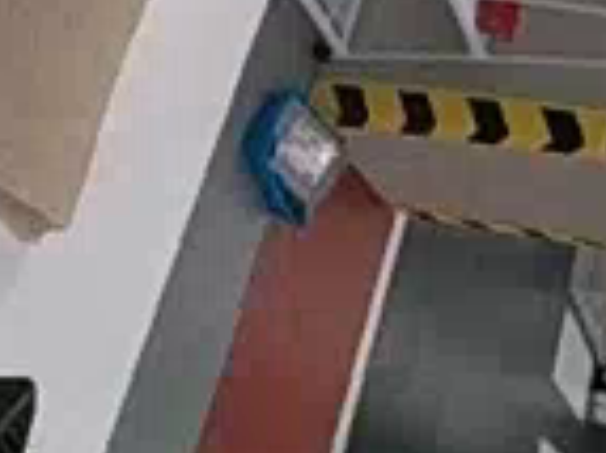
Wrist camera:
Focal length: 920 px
Length of the straight line joining pixel [319, 19] and pixel [218, 370]? Give it in metres. 0.90 m
So how far away from us is pixel [417, 14] in this picture? Give it in metres. 2.38 m
What is the Euclidean distance between pixel [544, 19] and pixel [14, 133]? Give it in metres. 2.07 m
Estimate depth: pixel [264, 167]. Give it in metres. 2.22 m
Distance of pixel [218, 370] from the lens? Give it in metres. 2.33 m
Which is the closer of the two, pixel [319, 19] or pixel [14, 133]? pixel [14, 133]
I need to know if pixel [489, 158] is closer than 5 m to the camera. Answer yes or no. yes
Depth of pixel [544, 19] from the viewer? Give it in metres. 2.25 m
